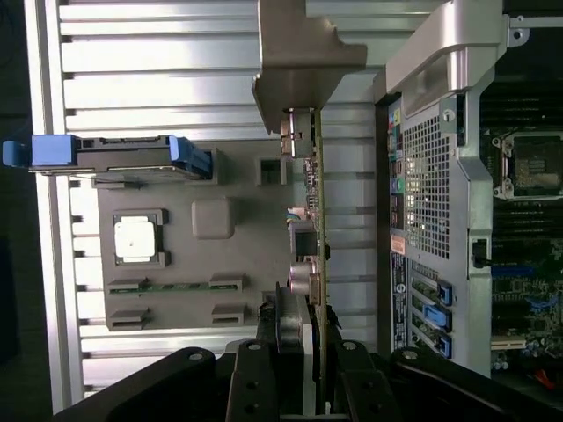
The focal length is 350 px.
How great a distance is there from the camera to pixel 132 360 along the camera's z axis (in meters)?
0.40

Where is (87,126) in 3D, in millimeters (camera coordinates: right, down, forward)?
(-218, -101, 388)

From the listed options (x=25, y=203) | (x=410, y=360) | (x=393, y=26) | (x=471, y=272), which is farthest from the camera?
(x=25, y=203)

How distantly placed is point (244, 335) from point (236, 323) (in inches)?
1.44

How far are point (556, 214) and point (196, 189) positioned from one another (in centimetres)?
40.3

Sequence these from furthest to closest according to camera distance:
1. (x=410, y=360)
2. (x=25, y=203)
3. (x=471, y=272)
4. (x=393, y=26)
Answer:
(x=25, y=203) > (x=393, y=26) > (x=471, y=272) > (x=410, y=360)

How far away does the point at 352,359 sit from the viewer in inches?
4.01

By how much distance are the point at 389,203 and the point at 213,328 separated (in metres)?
0.24

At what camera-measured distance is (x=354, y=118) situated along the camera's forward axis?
0.39 metres

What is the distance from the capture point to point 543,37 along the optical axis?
0.817 ft

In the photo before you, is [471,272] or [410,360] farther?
[471,272]

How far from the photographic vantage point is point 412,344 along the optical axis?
1.259 feet

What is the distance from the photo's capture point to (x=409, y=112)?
1.063 ft

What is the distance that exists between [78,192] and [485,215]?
0.40m

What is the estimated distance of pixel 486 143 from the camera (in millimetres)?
378

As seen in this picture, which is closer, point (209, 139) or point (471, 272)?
point (471, 272)

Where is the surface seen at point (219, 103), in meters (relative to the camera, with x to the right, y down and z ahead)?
(-0.069, -0.125, 0.388)

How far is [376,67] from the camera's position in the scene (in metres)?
0.39

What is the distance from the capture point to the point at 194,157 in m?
0.28

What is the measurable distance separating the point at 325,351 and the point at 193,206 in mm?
166

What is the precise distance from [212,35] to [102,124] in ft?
0.52

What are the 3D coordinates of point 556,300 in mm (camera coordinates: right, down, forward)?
(314, 97, 390)

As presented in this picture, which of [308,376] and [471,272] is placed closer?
[308,376]
